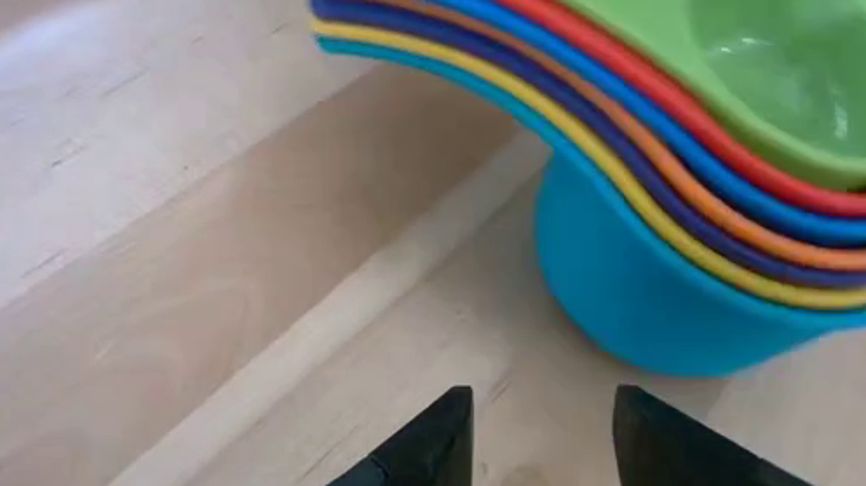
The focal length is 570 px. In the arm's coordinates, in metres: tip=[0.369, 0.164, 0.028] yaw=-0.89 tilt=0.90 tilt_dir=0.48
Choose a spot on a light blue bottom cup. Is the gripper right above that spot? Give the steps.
Light blue bottom cup: at (659, 303)
Spot straight below the gripper: (502, 449)
Gap right in the picture ≈ 0.023 m
Gap up in the picture ≈ 0.020 m
Picture right, in the arm's axes = (cos(yaw), sin(yaw)) = (cos(-0.89), sin(-0.89)) = (0.629, -0.777)
Picture up, in the arm's axes = (-sin(yaw), cos(yaw)) = (0.777, 0.629)
Move = gap right × picture right + gap up × picture up = 0.023 × (0.629, -0.777) + 0.020 × (0.777, 0.629) = (0.030, -0.005) m
Target = tip + move = (0.369, 0.164) + (0.030, -0.005) = (0.399, 0.159) m
Length of the move = √(0.030² + (-0.005)²) = 0.030 m
Lined up (within 0.02 m)? 0.030 ≥ 0.02, so no
